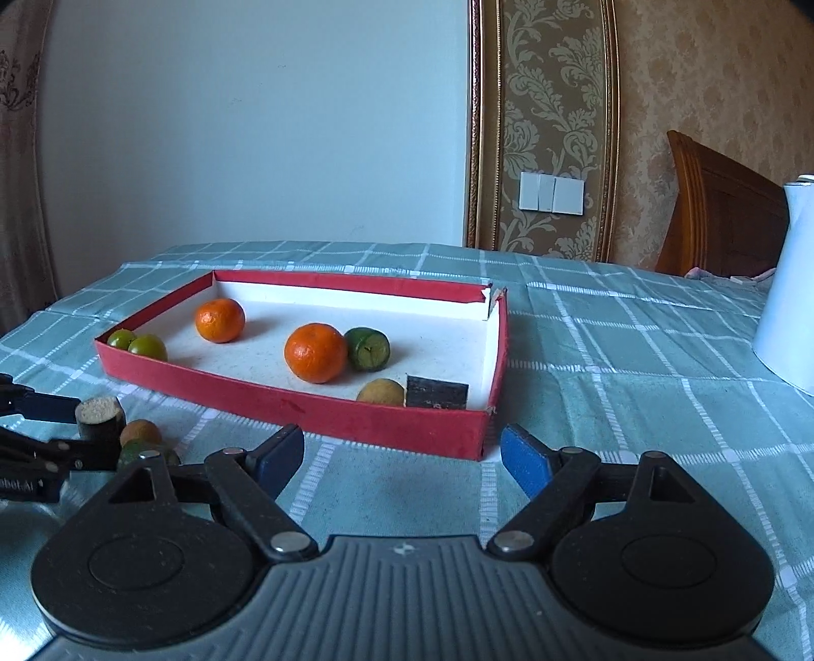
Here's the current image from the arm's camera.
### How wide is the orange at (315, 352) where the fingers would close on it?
1.8 inches

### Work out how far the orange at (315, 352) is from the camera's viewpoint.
9.9 inches

